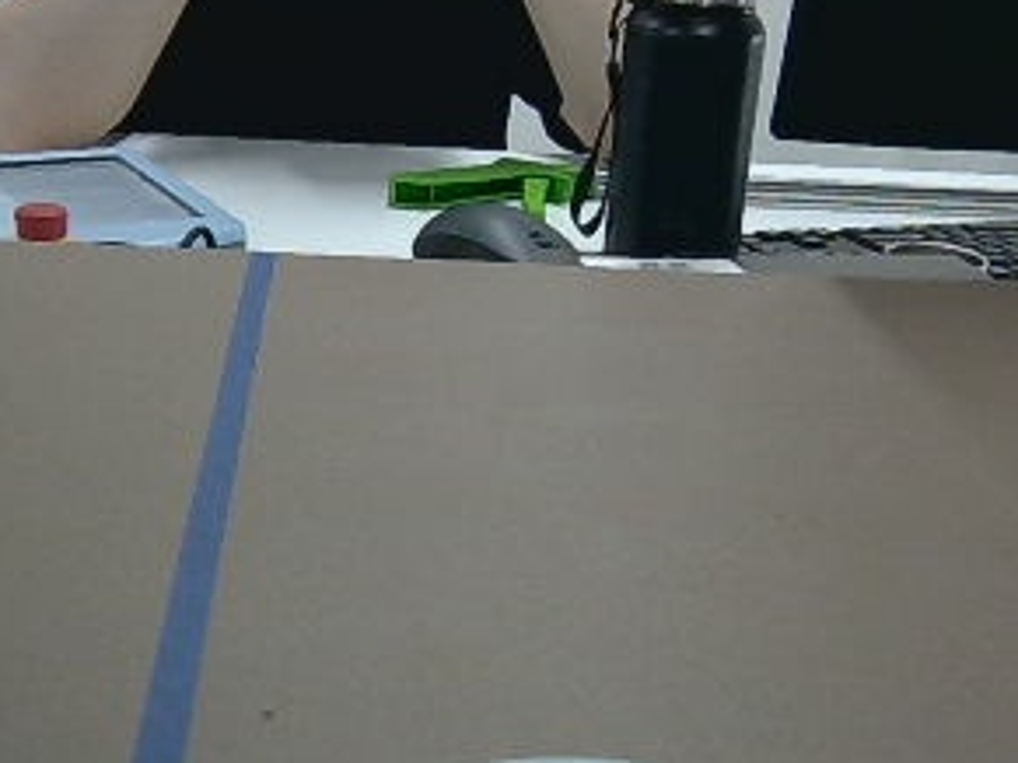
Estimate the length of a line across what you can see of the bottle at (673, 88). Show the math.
Real size ≈ 6.7 cm
Edge pixels: (621, 84), (757, 95)
Size in the image = √((757 - 621)² + (95 - 84)²) = 136 px
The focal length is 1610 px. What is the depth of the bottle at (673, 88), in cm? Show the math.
Distance from the camera = focal length · real size / size in the image = 1610 · 6.7 / 136 = 79.3 cm
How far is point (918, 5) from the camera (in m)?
0.74
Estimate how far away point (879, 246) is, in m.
1.05
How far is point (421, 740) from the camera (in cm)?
33.2
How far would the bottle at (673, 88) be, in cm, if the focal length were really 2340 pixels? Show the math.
Distance from the camera = focal length · real size / size in the image = 2340 · 6.7 / 136 = 115.3 cm
